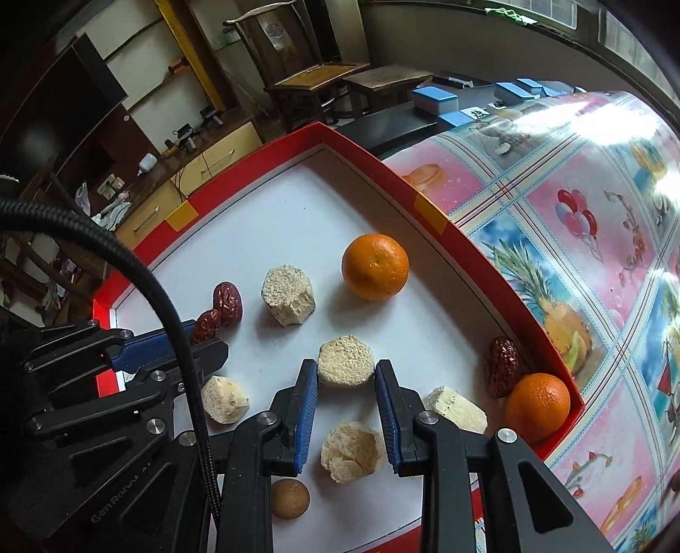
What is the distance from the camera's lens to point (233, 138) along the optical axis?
3.873 ft

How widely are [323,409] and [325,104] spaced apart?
1326 mm

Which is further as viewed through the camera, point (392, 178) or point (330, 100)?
point (330, 100)

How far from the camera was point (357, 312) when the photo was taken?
5.55 inches

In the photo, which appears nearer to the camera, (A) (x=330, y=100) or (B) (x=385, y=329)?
(B) (x=385, y=329)

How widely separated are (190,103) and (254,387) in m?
1.91

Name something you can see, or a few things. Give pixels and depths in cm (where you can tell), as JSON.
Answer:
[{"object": "worktop", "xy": [595, 221]}, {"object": "small brown round fruit", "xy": [290, 498], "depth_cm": 9.6}, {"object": "cut pale chunk", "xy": [289, 300], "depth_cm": 12.8}, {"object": "orange", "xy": [375, 266], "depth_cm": 11.9}]

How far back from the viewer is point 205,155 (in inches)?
45.22

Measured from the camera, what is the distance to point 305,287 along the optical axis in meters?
0.13

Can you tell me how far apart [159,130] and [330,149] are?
1.82 m

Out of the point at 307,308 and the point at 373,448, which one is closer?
the point at 373,448

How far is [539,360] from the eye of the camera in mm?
104

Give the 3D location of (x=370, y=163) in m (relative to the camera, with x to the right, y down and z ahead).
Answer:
(0.019, -0.092, 0.155)

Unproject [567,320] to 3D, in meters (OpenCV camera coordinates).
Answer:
(0.144, 0.012, 0.121)

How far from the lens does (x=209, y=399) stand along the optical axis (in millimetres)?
122

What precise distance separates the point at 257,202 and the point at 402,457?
0.19m

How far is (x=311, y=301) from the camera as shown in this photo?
0.14 m

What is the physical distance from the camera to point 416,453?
6.7 cm
